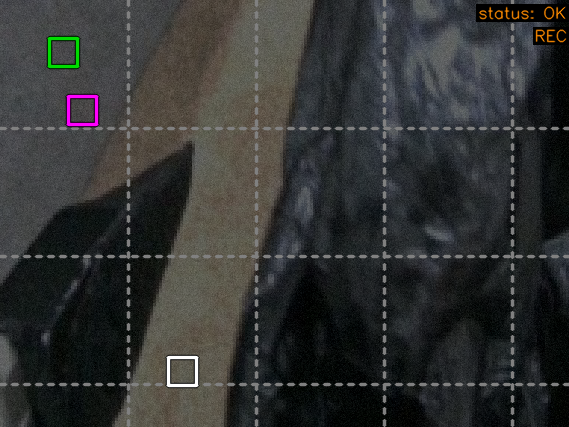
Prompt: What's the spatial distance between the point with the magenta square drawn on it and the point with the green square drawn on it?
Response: 3.8 cm

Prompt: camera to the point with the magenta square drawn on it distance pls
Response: 37.1 cm

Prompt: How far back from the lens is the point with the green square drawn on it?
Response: 34.0 cm

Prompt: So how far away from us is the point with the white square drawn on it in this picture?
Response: 35.5 cm

